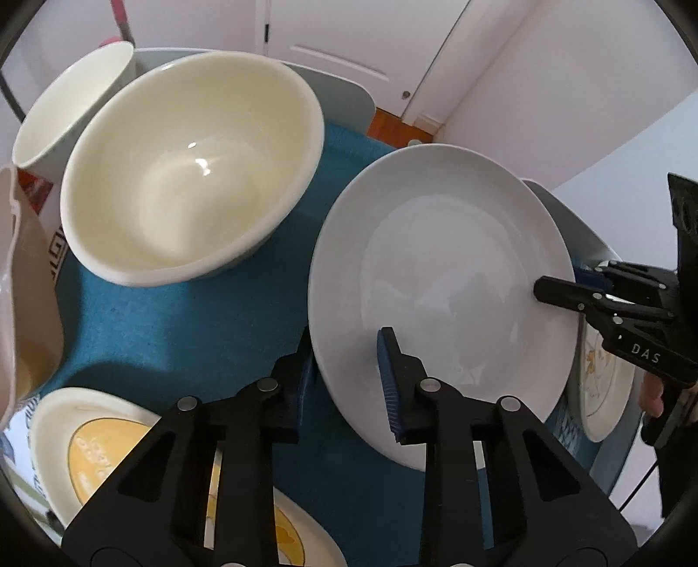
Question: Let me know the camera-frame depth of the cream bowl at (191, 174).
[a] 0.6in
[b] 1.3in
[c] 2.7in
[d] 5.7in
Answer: d

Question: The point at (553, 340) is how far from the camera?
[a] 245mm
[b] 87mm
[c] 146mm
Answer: c

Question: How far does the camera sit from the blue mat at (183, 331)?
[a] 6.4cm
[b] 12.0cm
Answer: b

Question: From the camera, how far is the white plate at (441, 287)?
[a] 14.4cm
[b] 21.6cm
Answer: a

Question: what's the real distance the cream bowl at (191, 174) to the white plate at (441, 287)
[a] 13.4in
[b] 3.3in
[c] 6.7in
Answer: c

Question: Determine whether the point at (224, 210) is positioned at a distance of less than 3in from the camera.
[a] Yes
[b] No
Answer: b

